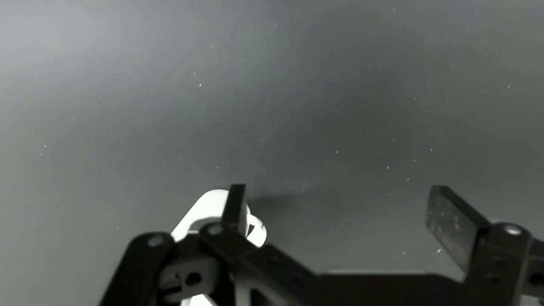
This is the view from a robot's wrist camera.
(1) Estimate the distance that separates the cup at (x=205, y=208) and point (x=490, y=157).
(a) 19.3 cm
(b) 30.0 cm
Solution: b
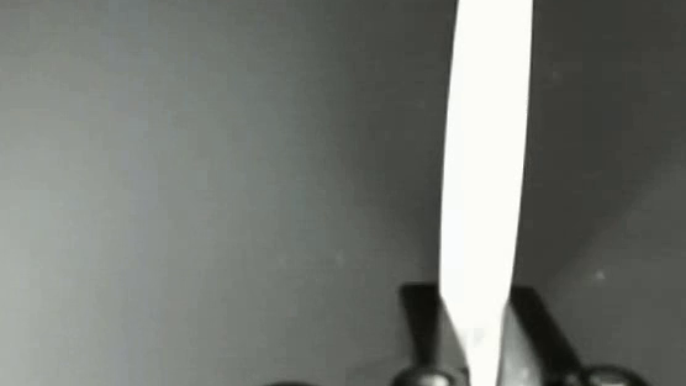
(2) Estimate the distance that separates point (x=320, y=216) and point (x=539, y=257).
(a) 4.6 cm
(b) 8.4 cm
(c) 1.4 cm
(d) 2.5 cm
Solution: a
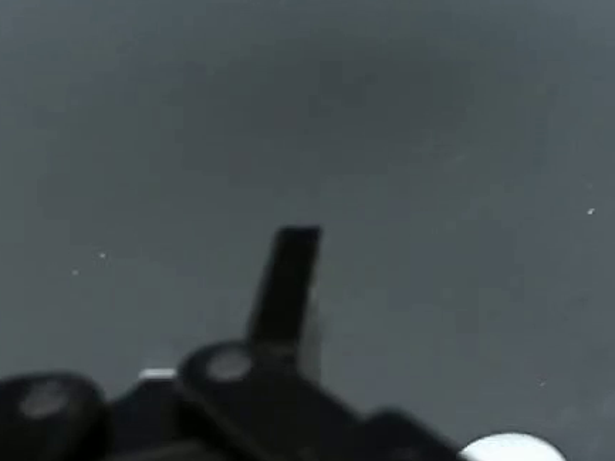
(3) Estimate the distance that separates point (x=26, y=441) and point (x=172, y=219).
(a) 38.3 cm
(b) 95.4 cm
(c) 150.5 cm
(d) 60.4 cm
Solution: a
